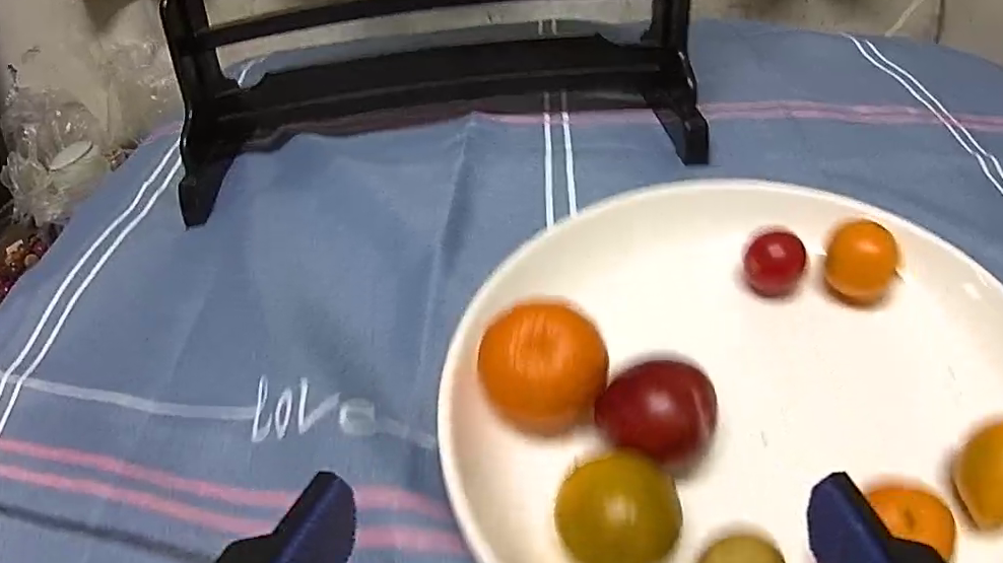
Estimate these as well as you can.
**Using the white oval plate at (823,388) as the anchor, say whether the large orange at (541,355) is right or left of it in the image.**
left

**Does the large orange at (541,355) come in wider than 10 centimetres?**
no

